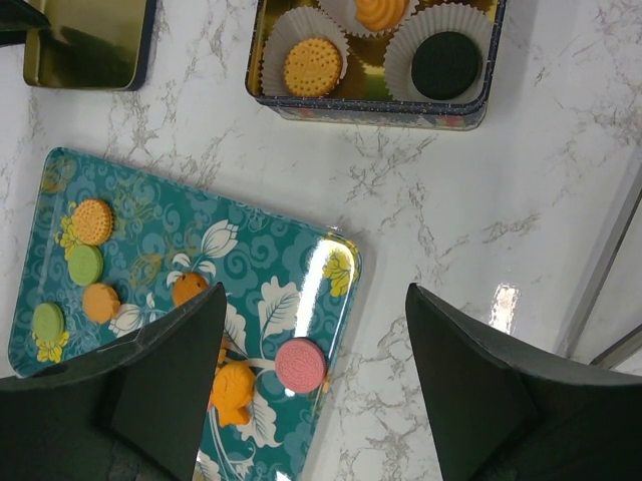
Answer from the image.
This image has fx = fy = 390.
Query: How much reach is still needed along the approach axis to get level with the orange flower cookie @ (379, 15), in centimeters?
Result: 23.5 cm
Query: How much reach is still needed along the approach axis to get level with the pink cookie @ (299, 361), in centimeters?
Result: 5.3 cm
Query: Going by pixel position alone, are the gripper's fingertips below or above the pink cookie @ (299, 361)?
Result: Above
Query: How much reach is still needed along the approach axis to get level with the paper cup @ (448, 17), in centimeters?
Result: 20.9 cm
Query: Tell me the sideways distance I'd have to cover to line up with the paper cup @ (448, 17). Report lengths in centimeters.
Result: Right: 9.2 cm
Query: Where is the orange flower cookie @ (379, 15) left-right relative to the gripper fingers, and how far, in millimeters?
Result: Right: 49 mm
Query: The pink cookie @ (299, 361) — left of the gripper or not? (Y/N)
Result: Y
